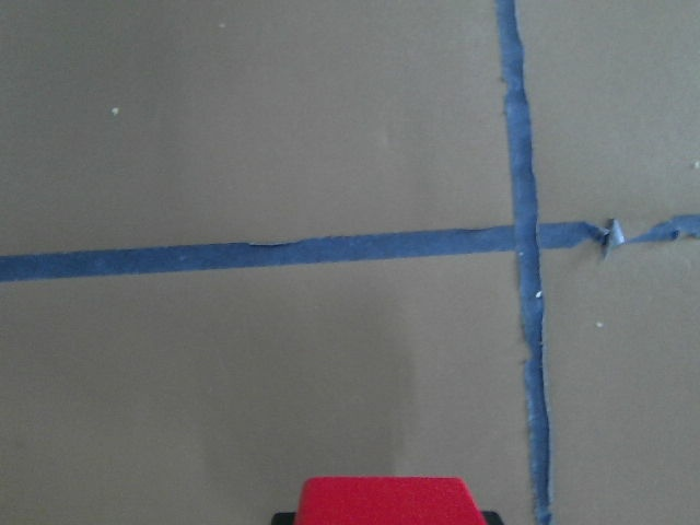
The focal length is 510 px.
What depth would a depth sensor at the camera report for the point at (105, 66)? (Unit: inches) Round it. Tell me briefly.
Close to 8 in.

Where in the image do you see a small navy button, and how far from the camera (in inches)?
I can't spot any small navy button.

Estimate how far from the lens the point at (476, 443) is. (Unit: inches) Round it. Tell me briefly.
Maybe 8 in.

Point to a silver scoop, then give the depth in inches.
I don't see any silver scoop in this image.

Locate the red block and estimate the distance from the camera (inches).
(384, 501), 6 in

